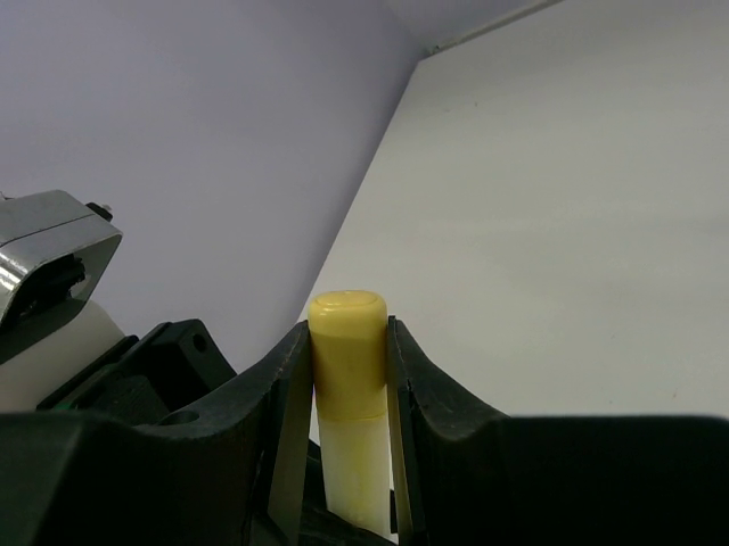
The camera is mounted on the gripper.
Looking through the camera, the spot at 301,105 is about 65.1 cm away.
For the spot at 375,255 versus the spot at 537,327, the deeper object is the spot at 375,255.
In this photo, of the spot at 9,389 and the spot at 322,157, the more distant one is the spot at 322,157.
